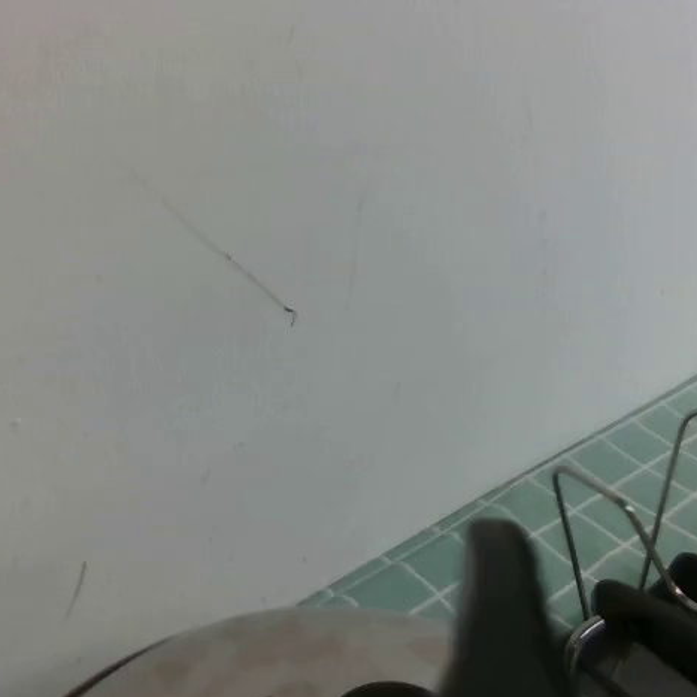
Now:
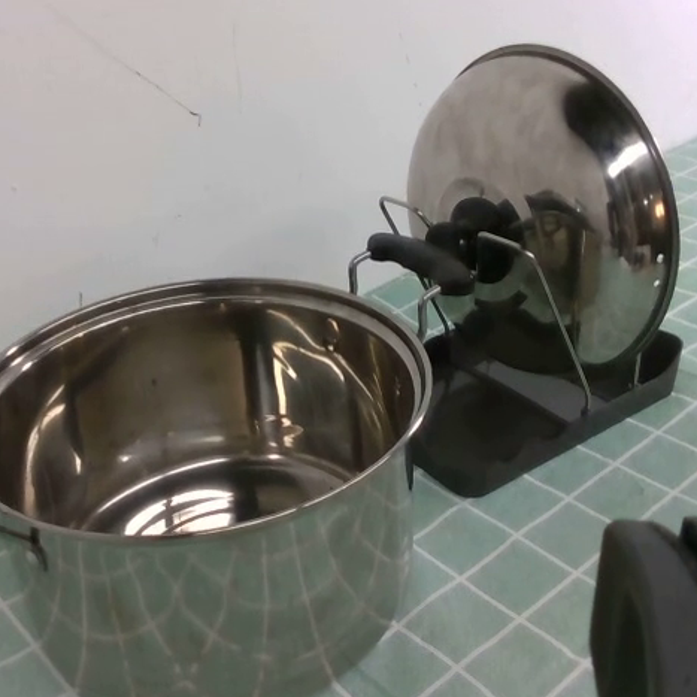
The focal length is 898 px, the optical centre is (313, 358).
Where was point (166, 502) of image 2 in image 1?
out of view
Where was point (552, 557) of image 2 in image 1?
out of view
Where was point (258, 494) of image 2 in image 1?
out of view
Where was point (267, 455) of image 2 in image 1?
out of view
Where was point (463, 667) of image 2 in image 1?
out of view
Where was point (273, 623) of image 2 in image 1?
out of view
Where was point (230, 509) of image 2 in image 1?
out of view
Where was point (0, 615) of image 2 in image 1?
out of view
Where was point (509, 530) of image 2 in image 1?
out of view
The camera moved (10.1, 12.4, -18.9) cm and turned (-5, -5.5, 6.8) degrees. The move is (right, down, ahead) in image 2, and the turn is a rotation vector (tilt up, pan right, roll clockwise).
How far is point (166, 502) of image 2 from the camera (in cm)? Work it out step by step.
In image 1: out of view, so can't triangulate
Estimated depth: about 55.4 cm
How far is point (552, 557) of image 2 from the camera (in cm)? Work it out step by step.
In image 1: out of view, so can't triangulate
Estimated depth: about 49.2 cm
